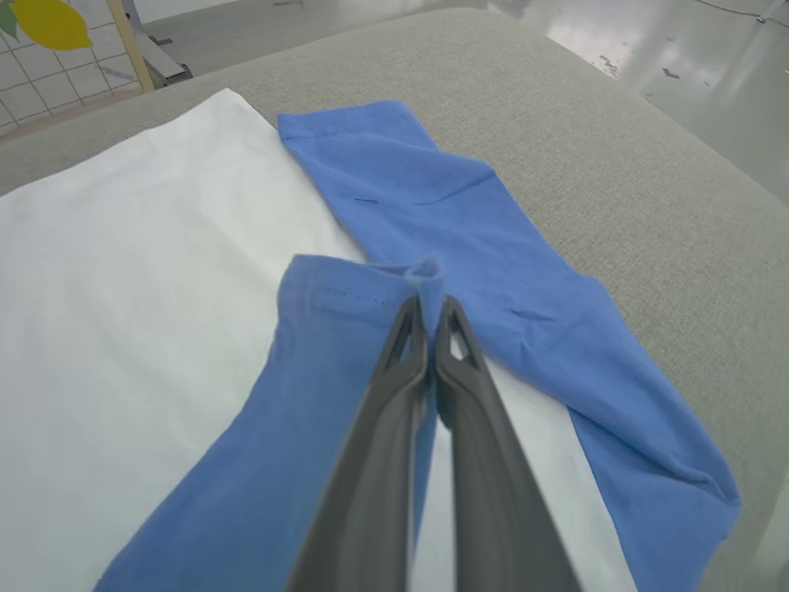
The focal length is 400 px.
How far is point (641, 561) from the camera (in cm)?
16.8
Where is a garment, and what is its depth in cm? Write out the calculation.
Pixel: (422, 204)
Edge pixels: (350, 107), (712, 550)
Size in pixels = √((712 − 350)² + (550 − 107)²) = 572 px
Physical size ≈ 31.9 cm
Distance = focal length × physical size ÷ size in pixels = 400 × 31.9 ÷ 572 = 22.3 cm
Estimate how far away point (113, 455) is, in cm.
15.0
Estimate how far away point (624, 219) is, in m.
0.293
